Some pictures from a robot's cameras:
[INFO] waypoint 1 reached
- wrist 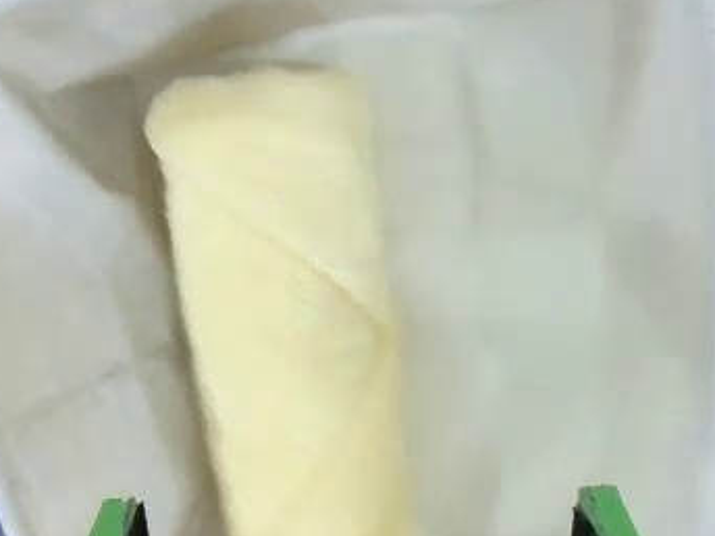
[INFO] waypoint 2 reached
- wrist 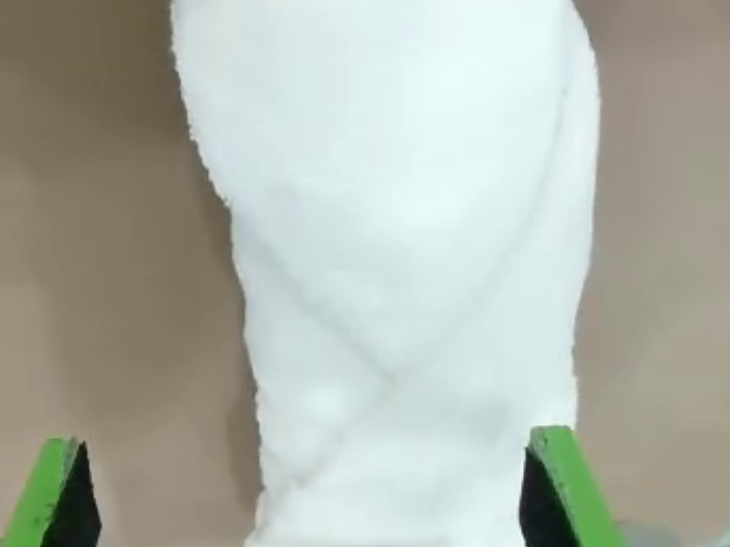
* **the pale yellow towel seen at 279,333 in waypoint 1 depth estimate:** 25 centimetres
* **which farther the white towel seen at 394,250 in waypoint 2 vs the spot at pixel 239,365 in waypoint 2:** the spot at pixel 239,365 in waypoint 2
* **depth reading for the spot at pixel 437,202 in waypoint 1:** 29 centimetres
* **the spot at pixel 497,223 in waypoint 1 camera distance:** 29 centimetres
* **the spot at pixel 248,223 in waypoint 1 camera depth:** 24 centimetres
